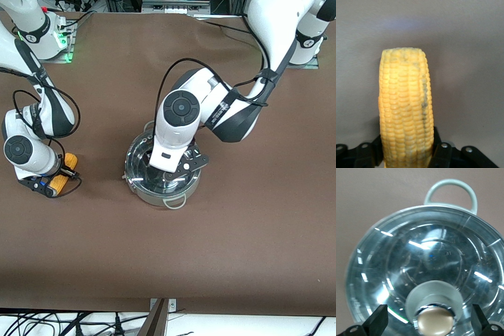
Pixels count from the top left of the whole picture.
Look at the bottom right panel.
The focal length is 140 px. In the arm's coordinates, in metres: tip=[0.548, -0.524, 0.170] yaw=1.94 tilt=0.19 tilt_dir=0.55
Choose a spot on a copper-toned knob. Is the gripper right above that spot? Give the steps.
Copper-toned knob: pixel (434, 323)
Where the gripper would land: (429, 307)
Gap right in the picture: about 0.005 m
Gap up in the picture: about -0.003 m
Picture right, in the arm's axes = (cos(yaw), sin(yaw)) = (cos(1.94), sin(1.94)) = (-0.361, 0.933)
Picture up, in the arm's axes = (-sin(yaw), cos(yaw)) = (-0.933, -0.361)
Move = gap right * picture right + gap up * picture up = 0.005 * (-0.361, 0.933) + (-0.003) * (-0.933, -0.361) = (0.001, 0.006) m
Target = tip + move = (0.548, -0.524) + (0.001, 0.006) = (0.549, -0.518) m
Length of the move = sqrt(0.001^2 + 0.006^2) = 0.006 m
Lined up (within 0.02 m)? 0.006 < 0.02, so yes
